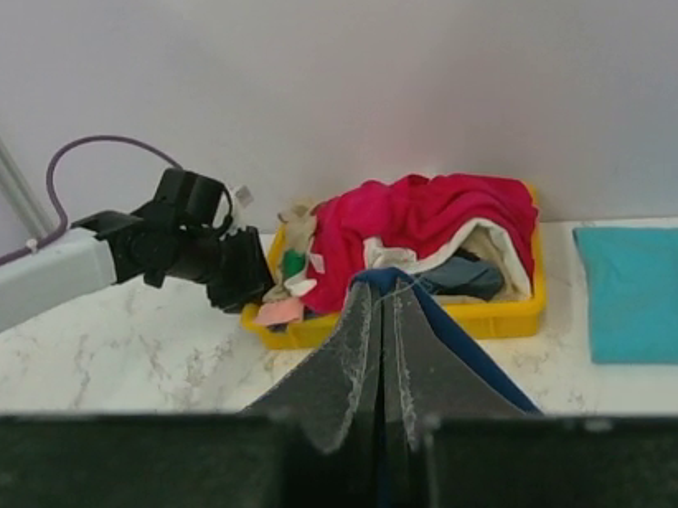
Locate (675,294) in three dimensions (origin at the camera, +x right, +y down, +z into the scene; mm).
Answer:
(380, 46, 702)

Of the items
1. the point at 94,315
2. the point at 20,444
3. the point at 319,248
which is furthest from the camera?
the point at 94,315

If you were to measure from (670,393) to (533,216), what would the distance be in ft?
0.78

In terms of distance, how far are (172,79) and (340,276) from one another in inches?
15.69

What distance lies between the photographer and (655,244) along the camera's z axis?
2.538 ft

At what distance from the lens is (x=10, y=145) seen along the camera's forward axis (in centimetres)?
110.2

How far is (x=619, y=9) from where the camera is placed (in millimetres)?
692

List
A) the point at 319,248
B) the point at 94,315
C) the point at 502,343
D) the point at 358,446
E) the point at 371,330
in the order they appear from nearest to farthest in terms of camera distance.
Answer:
1. the point at 358,446
2. the point at 371,330
3. the point at 502,343
4. the point at 319,248
5. the point at 94,315

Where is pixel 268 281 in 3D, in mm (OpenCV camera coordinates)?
(-87, 33, 822)

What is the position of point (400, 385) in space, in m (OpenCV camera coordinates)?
(0.008, 0.018, 0.088)

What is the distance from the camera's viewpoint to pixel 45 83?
995mm

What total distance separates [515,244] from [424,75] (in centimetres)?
25.8

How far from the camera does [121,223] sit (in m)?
0.67

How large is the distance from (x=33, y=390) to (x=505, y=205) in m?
0.68

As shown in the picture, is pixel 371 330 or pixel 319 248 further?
pixel 319 248

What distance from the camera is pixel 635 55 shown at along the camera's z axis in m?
0.72

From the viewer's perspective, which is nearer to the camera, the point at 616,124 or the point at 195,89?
the point at 616,124

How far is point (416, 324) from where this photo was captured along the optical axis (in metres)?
0.11

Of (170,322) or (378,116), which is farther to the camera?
(170,322)

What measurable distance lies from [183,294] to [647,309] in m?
0.65

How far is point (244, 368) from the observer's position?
0.84 m

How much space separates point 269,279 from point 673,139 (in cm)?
54.1

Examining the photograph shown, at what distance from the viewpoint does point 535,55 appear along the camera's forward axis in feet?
2.48
